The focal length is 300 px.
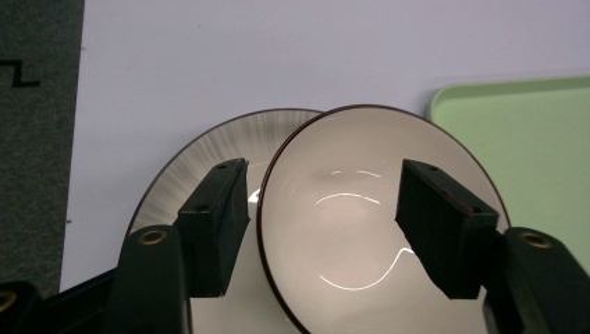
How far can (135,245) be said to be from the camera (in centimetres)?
6.3

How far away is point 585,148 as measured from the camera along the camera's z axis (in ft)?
1.073

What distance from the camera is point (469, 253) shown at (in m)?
0.073

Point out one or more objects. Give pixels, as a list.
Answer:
- bowl (369, 224)

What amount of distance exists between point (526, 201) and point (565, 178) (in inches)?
2.25

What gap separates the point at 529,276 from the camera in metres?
0.056

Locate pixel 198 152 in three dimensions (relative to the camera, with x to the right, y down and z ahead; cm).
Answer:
(-7.4, -1.1, 23.1)

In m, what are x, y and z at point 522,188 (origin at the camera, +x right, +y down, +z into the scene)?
(0.229, 0.021, 0.302)

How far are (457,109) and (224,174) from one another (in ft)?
1.000

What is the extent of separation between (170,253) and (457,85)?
0.330 m

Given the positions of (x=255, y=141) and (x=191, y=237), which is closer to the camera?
(x=191, y=237)

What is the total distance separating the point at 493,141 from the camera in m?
0.313

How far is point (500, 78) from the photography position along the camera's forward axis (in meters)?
0.336

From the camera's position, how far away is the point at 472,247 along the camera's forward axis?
73 millimetres

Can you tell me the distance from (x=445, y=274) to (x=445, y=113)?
0.905 feet

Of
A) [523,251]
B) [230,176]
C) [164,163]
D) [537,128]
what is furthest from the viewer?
[537,128]

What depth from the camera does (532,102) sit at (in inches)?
13.24

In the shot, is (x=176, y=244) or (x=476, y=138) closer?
(x=176, y=244)
